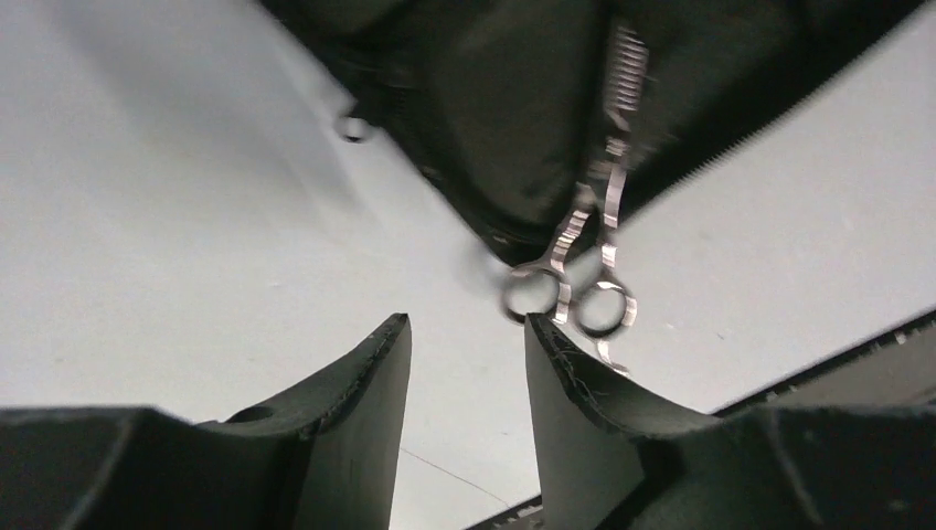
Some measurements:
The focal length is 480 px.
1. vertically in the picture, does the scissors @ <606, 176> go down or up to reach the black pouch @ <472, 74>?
up
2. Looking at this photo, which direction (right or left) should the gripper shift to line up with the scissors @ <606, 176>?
right
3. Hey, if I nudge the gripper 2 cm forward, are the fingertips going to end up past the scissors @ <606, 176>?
No.
